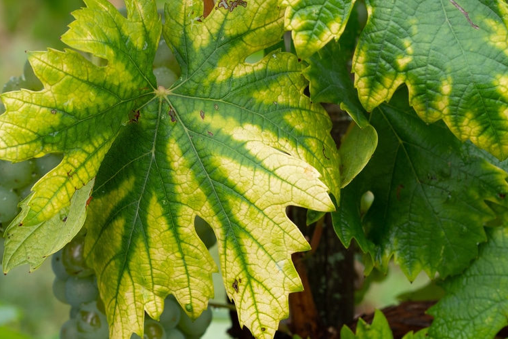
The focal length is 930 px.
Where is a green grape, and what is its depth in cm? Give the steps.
Position in the image: (76, 258)
Edges: (72, 239), (79, 276)
Span in the image = sqrt((79 - 72)^2 + (276 - 239)^2) = 38 px
True span ≈ 1.6 cm
Distance = focal length * true span / span in the image = 930 * 1.6 / 38 = 39.2 cm
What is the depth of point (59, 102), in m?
0.338
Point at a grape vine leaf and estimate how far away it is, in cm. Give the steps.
Position in the image: (420, 195)
Edges: (406, 92), (422, 270)
Span in the image = sqrt((422 - 406)^2 + (270 - 92)^2) = 179 px
True span ≈ 7.4 cm
Distance = focal length * true span / span in the image = 930 * 7.4 / 179 = 38.4 cm
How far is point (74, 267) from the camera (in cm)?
40.1
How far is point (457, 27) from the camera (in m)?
0.339
